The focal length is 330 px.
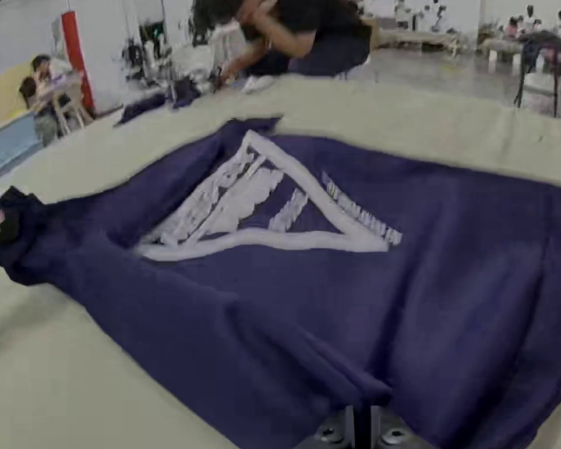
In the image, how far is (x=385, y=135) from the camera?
1.780ft

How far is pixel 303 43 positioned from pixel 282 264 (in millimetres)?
1147

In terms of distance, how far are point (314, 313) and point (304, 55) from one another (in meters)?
1.213

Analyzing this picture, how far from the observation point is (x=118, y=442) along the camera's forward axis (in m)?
0.188

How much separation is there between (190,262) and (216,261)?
0.030 metres

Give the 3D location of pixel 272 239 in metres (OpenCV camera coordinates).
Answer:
(-0.008, 0.014, 0.309)

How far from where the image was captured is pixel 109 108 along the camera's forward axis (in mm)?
4230

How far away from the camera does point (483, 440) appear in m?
0.135

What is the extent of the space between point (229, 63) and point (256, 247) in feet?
3.827

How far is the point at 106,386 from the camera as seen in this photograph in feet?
0.751

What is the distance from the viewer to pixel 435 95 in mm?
785

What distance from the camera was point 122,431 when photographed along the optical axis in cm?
19.5

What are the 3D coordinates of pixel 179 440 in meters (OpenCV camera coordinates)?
(-0.074, 0.136, 0.183)

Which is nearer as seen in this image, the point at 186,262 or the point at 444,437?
the point at 444,437

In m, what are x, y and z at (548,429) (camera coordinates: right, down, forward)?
(0.158, 0.125, 0.127)

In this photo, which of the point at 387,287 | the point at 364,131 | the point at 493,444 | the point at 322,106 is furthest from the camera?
the point at 322,106

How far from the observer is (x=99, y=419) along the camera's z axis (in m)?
0.206

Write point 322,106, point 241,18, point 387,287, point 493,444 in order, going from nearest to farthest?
point 493,444 < point 387,287 < point 322,106 < point 241,18

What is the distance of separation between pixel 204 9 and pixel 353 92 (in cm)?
65.2

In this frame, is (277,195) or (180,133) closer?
(277,195)

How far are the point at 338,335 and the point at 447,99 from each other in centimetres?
77.1

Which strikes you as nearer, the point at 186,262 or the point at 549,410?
the point at 549,410

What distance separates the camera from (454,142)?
489 millimetres
